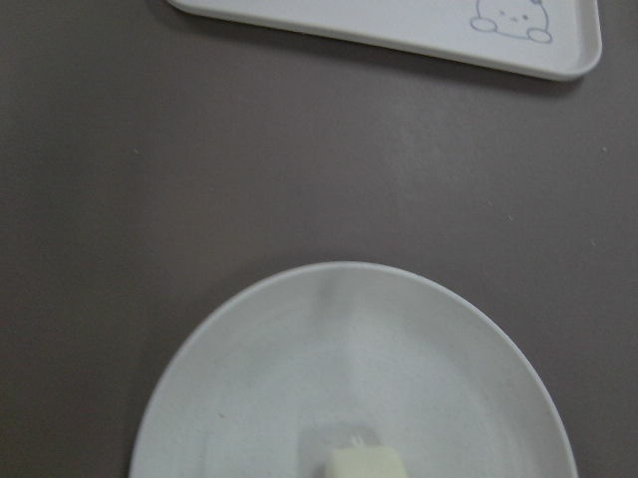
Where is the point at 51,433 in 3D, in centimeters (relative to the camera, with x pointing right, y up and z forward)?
(-12.7, -9.1, 21.9)

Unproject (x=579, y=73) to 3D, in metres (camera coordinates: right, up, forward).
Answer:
(0.175, 0.114, 0.311)

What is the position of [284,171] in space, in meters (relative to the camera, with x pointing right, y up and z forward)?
(-0.021, 0.042, 0.276)

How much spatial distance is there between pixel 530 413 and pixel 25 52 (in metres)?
0.351

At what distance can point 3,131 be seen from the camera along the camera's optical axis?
0.865 feet

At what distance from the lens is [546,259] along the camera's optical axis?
0.277 m

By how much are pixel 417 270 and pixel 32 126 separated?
236 millimetres

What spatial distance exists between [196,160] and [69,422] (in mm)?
151

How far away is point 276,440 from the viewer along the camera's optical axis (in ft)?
0.730

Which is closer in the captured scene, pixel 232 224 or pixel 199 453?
pixel 199 453

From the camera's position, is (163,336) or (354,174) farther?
(354,174)

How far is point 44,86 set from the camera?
0.903 feet

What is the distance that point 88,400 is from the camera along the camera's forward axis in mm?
225

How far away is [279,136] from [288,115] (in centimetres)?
1.7

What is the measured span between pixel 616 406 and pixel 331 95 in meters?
0.245

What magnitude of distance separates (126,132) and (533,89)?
266 millimetres

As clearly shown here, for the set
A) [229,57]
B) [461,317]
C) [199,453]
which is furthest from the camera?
[229,57]

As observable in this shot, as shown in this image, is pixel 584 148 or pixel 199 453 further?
pixel 584 148

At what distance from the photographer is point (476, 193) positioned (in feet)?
0.937

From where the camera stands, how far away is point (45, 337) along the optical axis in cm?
23.2

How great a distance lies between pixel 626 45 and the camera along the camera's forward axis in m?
0.339

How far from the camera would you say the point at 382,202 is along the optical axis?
277 mm

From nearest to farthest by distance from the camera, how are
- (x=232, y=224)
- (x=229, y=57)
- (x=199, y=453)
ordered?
(x=199, y=453) < (x=232, y=224) < (x=229, y=57)
